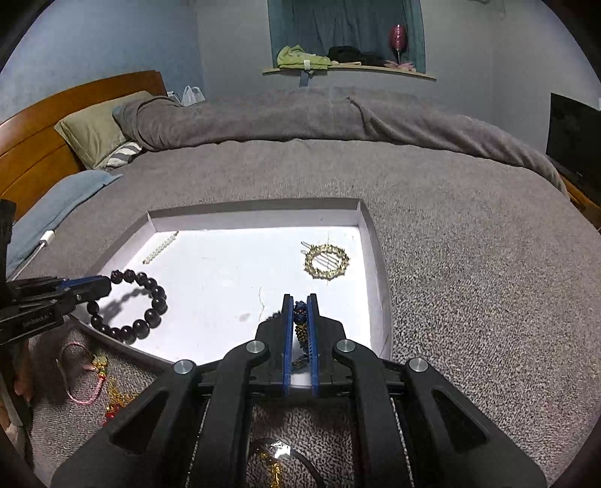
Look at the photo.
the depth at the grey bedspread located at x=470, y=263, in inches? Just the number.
7.3

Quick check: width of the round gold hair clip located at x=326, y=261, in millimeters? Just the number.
41

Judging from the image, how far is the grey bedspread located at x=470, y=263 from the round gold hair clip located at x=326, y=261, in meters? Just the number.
0.150

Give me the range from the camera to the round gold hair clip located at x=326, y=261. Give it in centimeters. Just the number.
21.3

